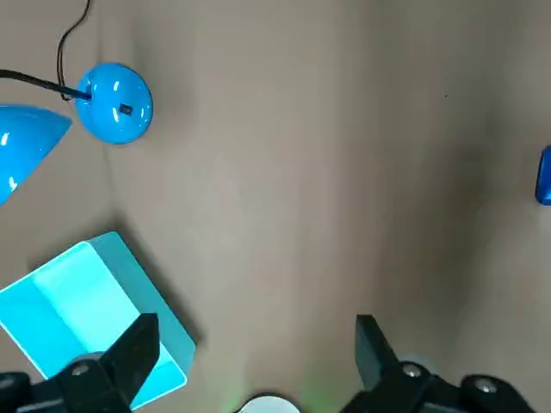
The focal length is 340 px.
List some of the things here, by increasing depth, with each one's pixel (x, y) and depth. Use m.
dark blue object: [27, 133]; 0.300 m
blue desk lamp: [114, 103]; 0.588 m
dark blue object: [120, 109]; 0.590 m
light blue box: [78, 303]; 0.707 m

